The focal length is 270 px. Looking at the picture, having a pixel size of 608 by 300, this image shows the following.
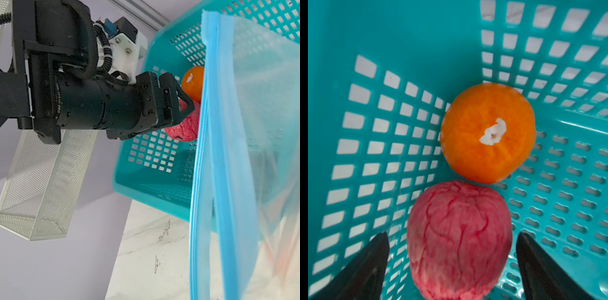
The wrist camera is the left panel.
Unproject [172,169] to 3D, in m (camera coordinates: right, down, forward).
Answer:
(0.045, 0.035, 0.495)

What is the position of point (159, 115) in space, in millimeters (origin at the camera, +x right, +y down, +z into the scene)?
(17, -41, 350)

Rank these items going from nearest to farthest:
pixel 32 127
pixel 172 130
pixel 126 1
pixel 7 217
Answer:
pixel 32 127
pixel 172 130
pixel 7 217
pixel 126 1

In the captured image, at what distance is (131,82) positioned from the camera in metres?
0.370

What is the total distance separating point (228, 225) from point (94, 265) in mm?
667

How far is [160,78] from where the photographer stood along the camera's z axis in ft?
1.222

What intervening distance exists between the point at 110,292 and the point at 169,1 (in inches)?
24.11

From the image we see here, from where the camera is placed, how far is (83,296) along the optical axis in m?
0.676

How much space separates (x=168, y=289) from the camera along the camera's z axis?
1.406 feet

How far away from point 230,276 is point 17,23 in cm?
28.0

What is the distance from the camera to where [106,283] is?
694mm

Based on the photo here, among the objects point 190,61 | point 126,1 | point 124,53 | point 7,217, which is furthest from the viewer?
point 126,1

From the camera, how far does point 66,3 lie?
28.9cm

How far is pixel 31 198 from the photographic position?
585 millimetres

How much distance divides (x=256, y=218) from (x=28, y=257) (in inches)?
25.37

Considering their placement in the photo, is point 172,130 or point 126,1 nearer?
point 172,130

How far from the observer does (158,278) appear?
0.463 metres

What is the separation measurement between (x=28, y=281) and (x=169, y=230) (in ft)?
1.122

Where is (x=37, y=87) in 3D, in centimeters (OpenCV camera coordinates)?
(-9.5, -5.2, 28.0)

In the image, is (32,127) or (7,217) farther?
(7,217)

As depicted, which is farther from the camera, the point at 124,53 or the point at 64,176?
the point at 64,176

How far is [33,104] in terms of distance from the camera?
0.915 ft

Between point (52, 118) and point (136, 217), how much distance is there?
361 mm
